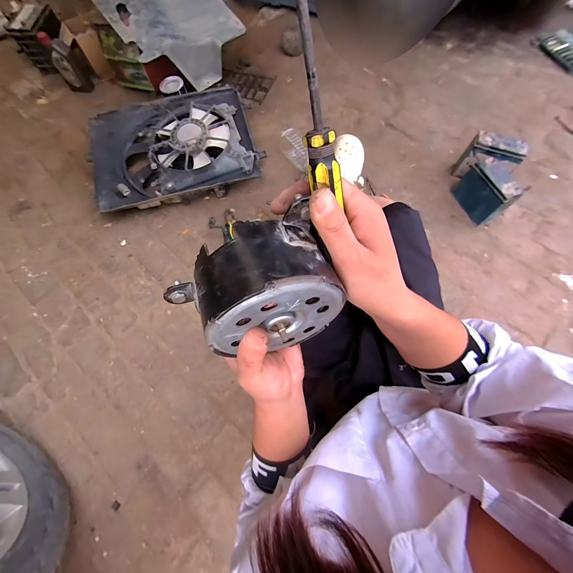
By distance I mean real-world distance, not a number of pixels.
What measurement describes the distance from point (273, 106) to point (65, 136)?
986 millimetres

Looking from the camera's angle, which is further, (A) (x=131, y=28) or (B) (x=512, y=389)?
(A) (x=131, y=28)

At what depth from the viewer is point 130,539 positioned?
0.758 metres

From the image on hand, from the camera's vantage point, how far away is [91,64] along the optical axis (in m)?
1.332

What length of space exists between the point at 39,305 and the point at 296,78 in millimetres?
1507

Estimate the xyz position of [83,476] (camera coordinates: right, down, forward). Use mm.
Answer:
(-610, 574, 817)

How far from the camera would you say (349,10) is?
1.655m

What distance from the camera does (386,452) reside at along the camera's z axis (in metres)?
0.262

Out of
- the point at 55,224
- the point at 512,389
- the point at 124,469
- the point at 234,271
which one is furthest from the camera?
the point at 55,224

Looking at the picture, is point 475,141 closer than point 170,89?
Yes

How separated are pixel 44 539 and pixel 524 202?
1.808 meters

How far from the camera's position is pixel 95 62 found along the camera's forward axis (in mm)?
1341

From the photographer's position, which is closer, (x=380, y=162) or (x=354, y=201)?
(x=354, y=201)

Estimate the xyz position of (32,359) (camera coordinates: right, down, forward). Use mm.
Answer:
(-883, 254, 944)

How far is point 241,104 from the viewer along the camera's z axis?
3.770ft

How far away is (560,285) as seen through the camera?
0.962 metres

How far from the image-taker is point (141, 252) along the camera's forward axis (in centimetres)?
106.6

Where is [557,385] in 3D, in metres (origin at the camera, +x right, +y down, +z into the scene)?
(0.234, 0.086, 0.234)

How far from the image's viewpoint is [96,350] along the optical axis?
3.085ft

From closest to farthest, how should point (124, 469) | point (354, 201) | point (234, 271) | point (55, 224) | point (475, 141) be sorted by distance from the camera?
point (234, 271), point (354, 201), point (124, 469), point (475, 141), point (55, 224)

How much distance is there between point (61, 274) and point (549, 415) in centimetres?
135.9

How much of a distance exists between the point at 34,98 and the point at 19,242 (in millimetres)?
818

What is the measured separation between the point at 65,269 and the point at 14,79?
1.260 metres
